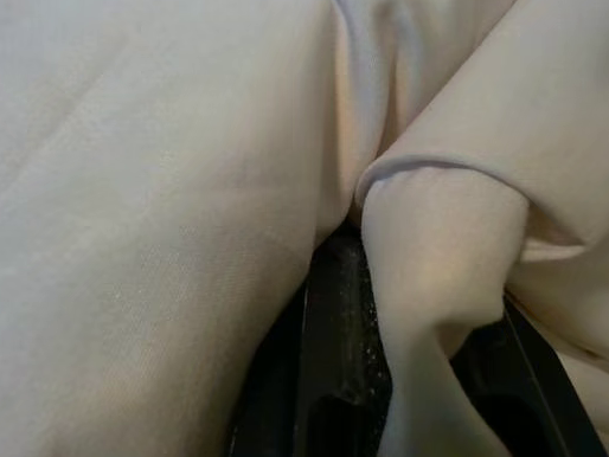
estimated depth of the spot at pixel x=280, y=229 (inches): 2.6
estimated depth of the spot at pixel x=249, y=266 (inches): 2.5
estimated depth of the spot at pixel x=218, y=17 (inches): 3.1
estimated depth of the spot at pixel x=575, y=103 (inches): 2.8
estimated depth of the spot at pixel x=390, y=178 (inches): 2.7
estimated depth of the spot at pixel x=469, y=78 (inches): 2.9
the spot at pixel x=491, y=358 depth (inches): 2.5
